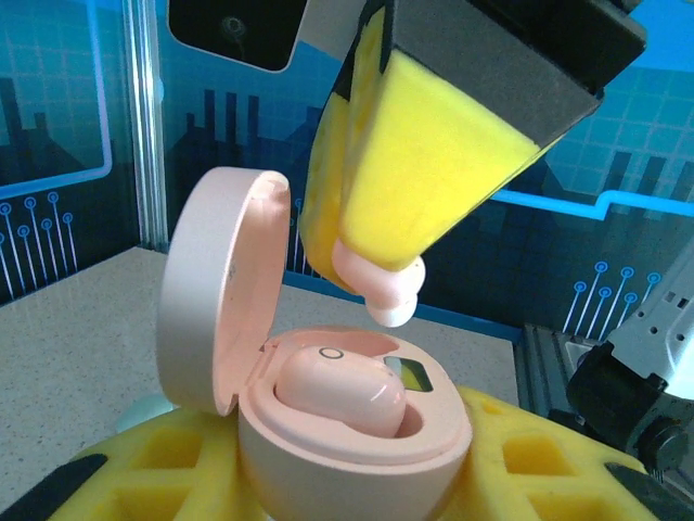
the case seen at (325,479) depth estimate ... 0.05 metres
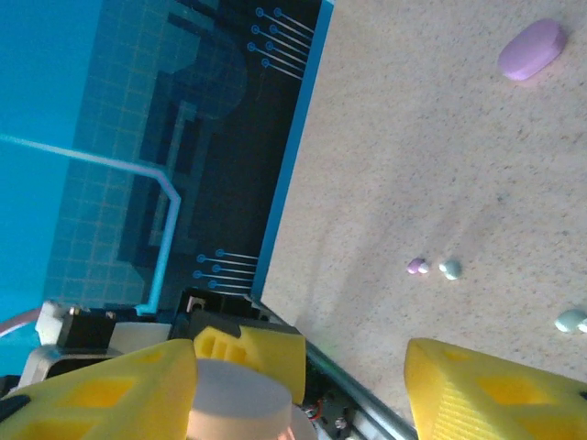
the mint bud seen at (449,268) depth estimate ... 0.41 metres
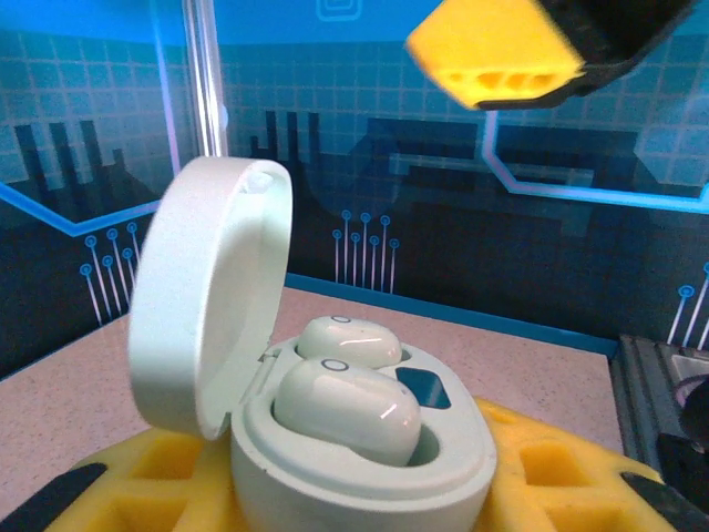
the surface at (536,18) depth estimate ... 0.16 metres
